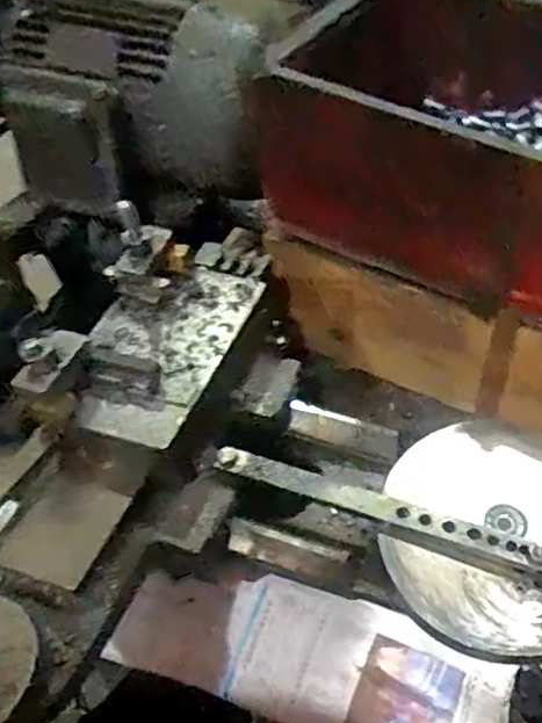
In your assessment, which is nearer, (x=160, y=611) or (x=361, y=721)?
(x=361, y=721)

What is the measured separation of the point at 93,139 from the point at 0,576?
0.476 meters

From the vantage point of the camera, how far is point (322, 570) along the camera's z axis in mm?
494

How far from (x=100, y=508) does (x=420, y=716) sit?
303mm

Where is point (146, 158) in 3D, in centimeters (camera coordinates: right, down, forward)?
(-12.9, -21.9, 79.0)

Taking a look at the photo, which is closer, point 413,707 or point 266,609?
point 413,707

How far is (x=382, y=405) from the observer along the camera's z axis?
72.1cm

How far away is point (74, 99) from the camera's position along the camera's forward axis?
2.390ft

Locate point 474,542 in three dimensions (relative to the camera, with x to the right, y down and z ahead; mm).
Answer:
(147, 131, 450)

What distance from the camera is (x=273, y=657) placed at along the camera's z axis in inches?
21.78

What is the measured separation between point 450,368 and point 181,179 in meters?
0.381

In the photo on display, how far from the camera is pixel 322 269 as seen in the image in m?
0.675

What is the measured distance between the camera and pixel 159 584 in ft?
1.902

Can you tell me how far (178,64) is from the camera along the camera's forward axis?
2.320 ft

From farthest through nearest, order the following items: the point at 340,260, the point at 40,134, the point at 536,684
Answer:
the point at 40,134
the point at 340,260
the point at 536,684

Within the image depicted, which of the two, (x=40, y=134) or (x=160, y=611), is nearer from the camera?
(x=160, y=611)

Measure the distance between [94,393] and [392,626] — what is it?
305 mm

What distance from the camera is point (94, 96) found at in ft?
2.367

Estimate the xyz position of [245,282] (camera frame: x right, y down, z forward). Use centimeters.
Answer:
(-1.8, -6.6, 59.8)

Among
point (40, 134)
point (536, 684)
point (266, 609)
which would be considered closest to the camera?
point (536, 684)

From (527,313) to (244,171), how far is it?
0.379 meters

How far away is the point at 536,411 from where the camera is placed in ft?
2.047

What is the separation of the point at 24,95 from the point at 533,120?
0.509m
